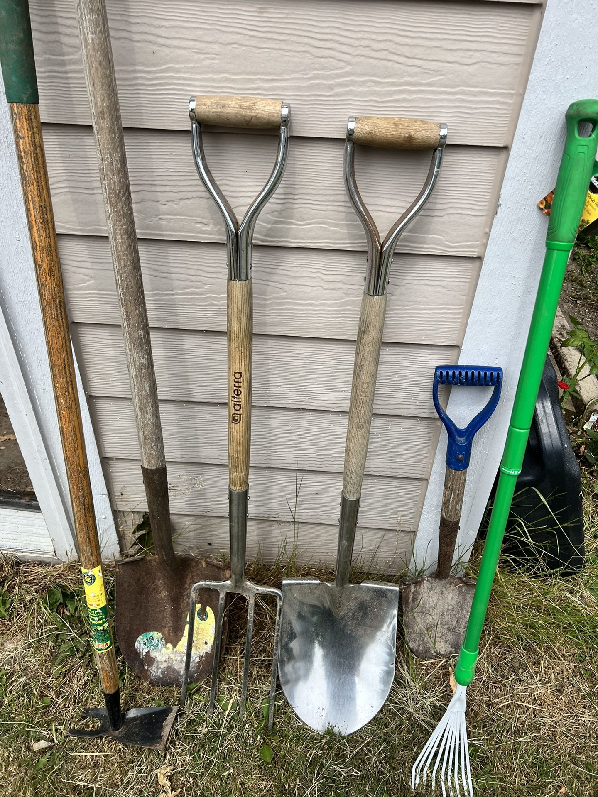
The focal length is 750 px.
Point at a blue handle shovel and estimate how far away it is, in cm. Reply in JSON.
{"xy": [446, 590], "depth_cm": 133.5}
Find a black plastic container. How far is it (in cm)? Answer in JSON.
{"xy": [548, 491], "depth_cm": 139.3}
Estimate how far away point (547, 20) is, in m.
0.919
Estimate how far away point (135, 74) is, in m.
0.982
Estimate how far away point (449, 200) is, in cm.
103.8
